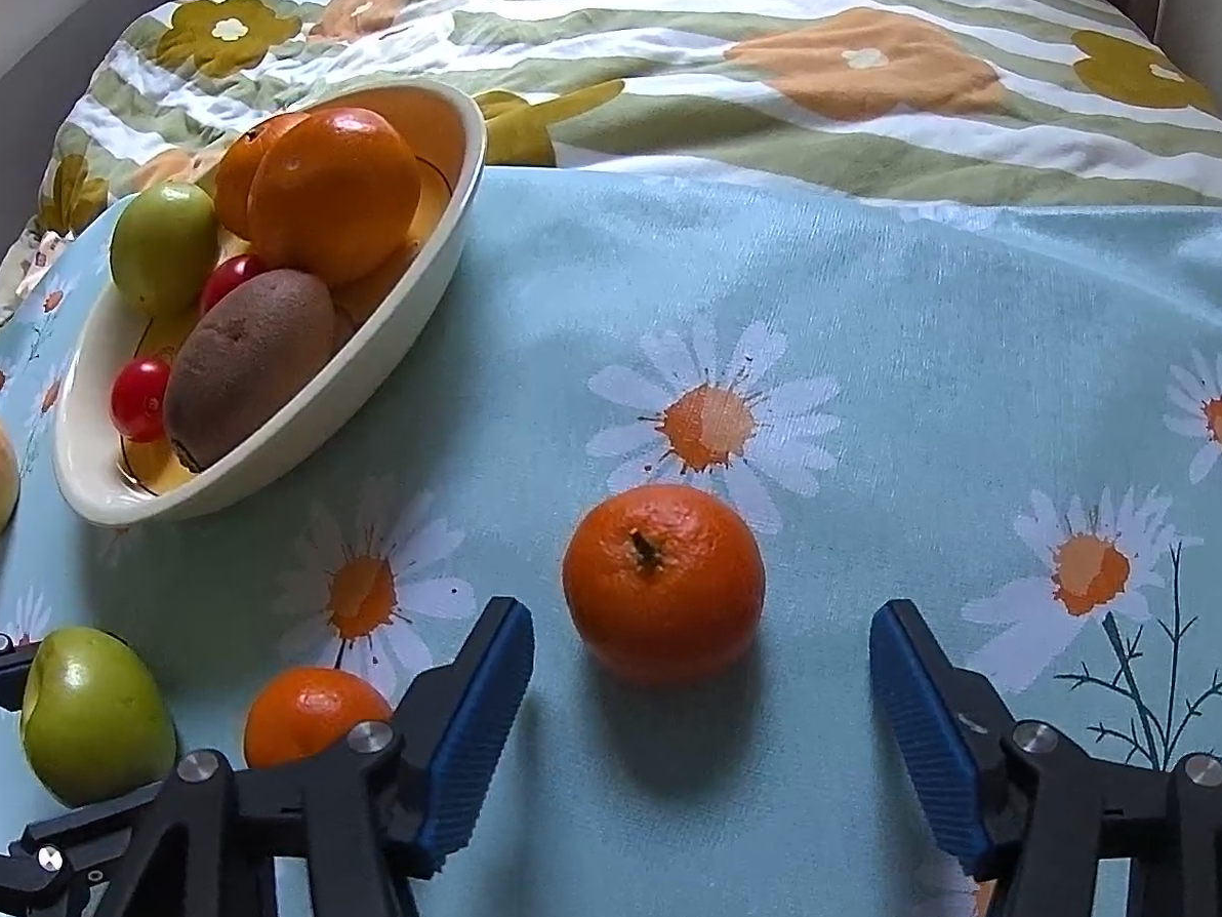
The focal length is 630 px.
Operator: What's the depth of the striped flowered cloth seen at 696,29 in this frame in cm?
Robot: 61.1 centimeters
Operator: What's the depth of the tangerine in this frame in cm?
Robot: 10.5 centimeters
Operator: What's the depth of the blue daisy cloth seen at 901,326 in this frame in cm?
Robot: 16.0 centimeters
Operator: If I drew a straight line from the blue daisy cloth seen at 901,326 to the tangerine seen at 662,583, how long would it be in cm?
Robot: 9.9 centimeters
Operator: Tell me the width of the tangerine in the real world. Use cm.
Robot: 3.6 centimeters
